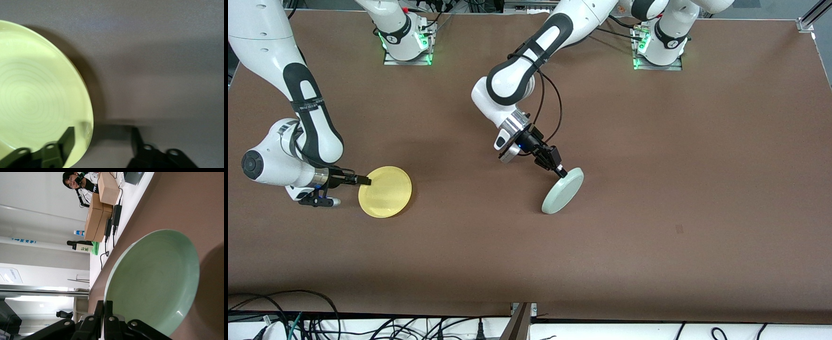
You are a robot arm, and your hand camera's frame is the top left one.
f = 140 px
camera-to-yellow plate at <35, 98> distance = 15.7 centimeters
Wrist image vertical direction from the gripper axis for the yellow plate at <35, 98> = Up
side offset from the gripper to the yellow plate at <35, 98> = Left: 8.0 centimeters
